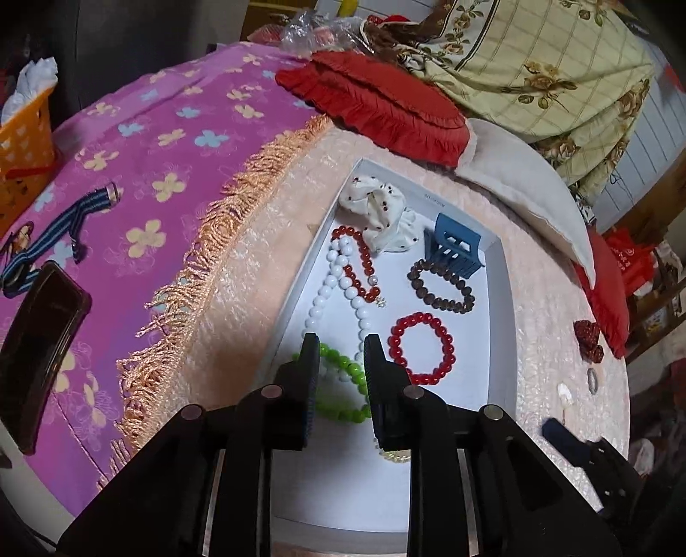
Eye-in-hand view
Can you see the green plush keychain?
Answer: no
How far into the scene is the spot at pixel (235, 117), counting from the camera? Roughly is fine.
Answer: roughly 301 millimeters
I want to know how far the white scrunchie is from the camera. Roughly is fine. Answer NOT_FOUND if you can't see it.
Answer: roughly 210 millimeters
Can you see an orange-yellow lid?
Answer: no
Where in the image can you see a white box? Answer NOT_FOUND if you can't see it.
Answer: (499, 308)
